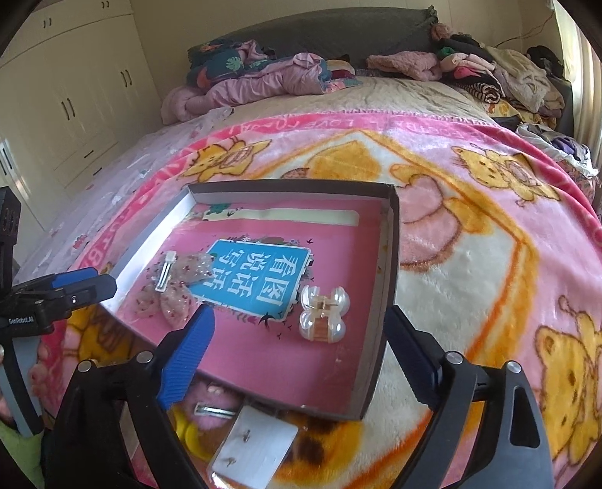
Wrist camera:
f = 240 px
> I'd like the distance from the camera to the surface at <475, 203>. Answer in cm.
24.8cm
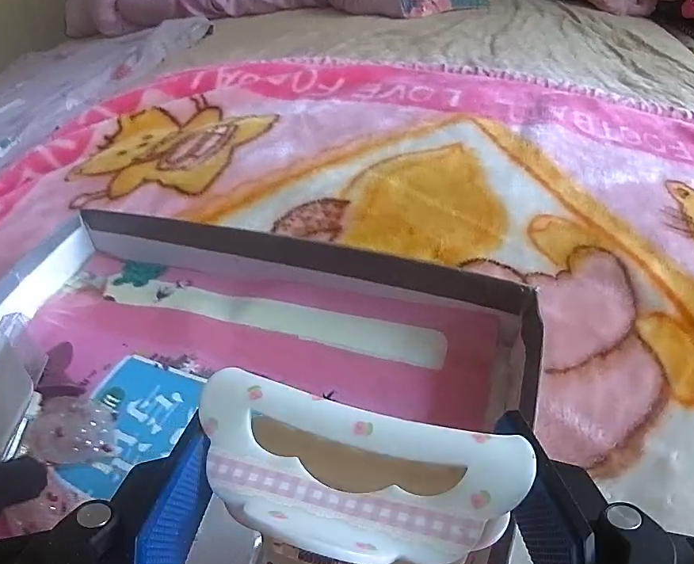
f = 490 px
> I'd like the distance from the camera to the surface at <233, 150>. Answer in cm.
43.6cm
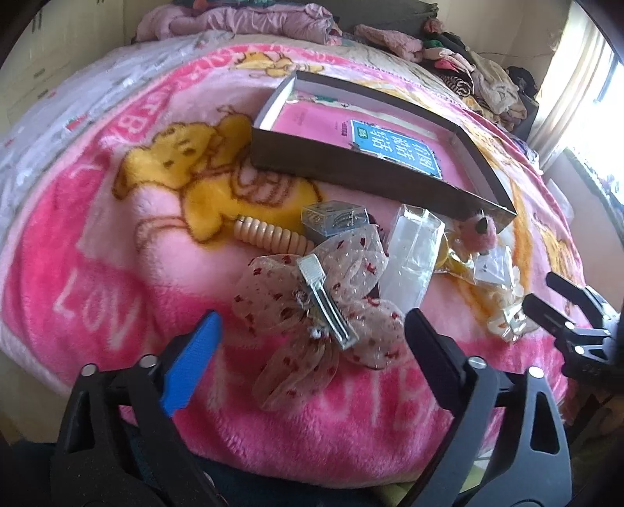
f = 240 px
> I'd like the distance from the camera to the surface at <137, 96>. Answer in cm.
26.5cm
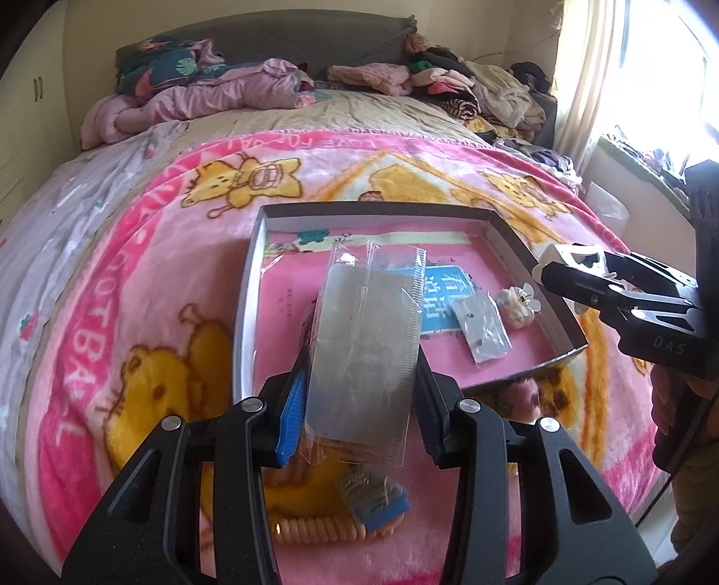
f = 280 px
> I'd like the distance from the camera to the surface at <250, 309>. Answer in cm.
21.7cm
